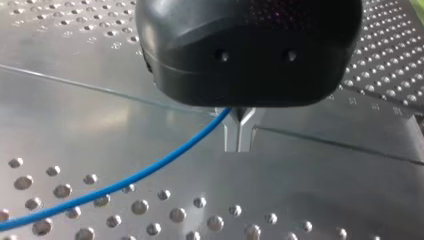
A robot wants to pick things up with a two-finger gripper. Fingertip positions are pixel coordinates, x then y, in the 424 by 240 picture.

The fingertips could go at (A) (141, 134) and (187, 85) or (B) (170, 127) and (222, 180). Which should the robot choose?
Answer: B

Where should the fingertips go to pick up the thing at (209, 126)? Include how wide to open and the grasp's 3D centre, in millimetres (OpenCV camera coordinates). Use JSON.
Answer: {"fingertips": [[176, 122], [204, 189]], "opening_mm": 50, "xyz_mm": [-15, 14, 175]}

